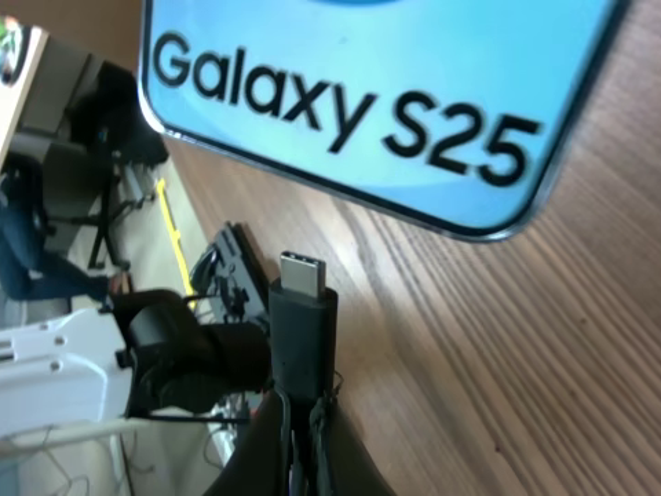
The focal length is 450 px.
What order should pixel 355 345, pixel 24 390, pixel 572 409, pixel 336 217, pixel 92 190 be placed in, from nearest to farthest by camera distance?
pixel 24 390
pixel 572 409
pixel 355 345
pixel 336 217
pixel 92 190

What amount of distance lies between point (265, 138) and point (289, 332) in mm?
35

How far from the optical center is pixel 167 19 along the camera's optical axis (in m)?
0.072

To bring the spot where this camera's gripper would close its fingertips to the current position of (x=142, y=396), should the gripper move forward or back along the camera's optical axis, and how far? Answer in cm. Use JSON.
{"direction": "forward", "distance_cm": 19.2}

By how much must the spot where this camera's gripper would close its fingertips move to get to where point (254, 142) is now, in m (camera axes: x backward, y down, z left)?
(0.024, -0.051, 0.006)

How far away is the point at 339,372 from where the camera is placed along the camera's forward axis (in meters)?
0.386

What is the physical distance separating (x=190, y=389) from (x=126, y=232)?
7.385 ft

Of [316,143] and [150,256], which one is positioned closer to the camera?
[316,143]

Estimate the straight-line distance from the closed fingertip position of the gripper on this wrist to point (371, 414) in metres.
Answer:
0.287

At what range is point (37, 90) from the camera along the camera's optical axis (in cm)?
188.4

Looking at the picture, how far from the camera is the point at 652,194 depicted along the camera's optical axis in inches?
10.02

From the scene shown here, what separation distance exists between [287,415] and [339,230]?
1.060 feet

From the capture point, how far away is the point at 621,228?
262mm

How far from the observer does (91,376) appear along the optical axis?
0.885ft

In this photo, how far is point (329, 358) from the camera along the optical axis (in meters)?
0.086

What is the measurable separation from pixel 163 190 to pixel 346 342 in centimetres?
188.6

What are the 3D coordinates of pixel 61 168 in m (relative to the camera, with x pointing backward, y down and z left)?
(-2.193, -0.406, 1.380)

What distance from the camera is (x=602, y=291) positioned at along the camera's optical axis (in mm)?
265

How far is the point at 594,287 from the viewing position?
0.269 metres

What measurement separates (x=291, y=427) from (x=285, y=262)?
0.094ft

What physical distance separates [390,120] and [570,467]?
0.286m

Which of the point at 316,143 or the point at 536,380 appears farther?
the point at 536,380

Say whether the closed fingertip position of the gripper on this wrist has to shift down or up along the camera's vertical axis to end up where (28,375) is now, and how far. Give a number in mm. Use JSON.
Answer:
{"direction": "down", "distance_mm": 41}

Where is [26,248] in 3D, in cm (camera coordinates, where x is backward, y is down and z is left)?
(-188.9, 0.3, 134.9)

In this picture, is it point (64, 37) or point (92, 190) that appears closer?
point (64, 37)

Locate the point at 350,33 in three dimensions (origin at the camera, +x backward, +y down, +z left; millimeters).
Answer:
(-61, -29, -3)

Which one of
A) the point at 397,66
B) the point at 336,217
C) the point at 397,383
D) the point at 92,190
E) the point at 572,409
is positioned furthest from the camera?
the point at 92,190
